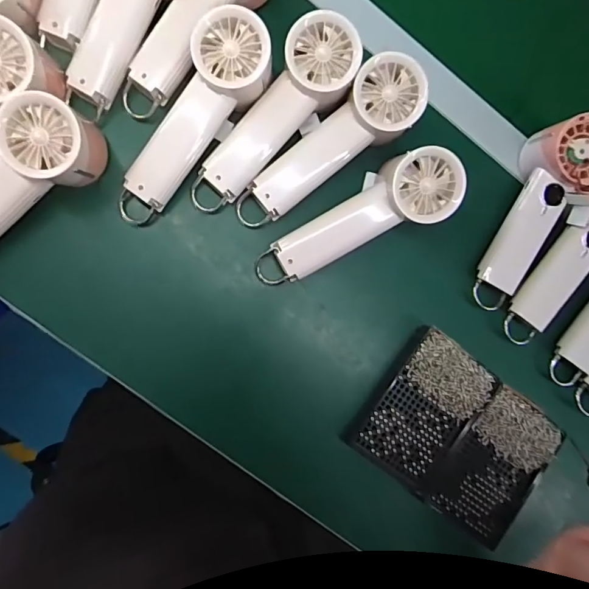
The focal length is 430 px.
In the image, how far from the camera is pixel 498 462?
0.42 m

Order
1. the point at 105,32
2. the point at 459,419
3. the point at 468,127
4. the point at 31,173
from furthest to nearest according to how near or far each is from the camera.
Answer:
the point at 468,127, the point at 459,419, the point at 105,32, the point at 31,173

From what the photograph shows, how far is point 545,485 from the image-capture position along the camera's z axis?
485 mm

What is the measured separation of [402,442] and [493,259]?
199 mm

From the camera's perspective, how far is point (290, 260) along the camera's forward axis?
37.8 centimetres

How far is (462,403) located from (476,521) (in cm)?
12.0

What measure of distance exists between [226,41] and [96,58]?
0.12m

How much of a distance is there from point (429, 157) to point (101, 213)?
302 mm

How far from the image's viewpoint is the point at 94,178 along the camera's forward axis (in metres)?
0.37

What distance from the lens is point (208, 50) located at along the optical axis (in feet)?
1.14

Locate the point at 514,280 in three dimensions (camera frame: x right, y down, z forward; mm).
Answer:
(214, -13, 415)

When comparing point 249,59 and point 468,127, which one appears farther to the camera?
point 468,127

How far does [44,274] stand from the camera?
1.321ft

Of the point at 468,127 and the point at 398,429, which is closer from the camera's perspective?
the point at 398,429

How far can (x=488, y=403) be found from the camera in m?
0.41

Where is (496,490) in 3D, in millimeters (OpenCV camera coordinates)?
(199, 193, 421)

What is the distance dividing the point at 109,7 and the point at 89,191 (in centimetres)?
15.5

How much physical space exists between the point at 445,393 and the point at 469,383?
24 millimetres

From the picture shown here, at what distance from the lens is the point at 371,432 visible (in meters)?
0.40

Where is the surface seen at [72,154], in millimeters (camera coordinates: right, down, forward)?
(-171, -108, 329)

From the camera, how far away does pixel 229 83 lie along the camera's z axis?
34.8 centimetres

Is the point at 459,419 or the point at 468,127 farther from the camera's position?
the point at 468,127

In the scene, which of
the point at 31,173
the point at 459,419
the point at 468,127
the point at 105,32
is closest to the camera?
the point at 31,173
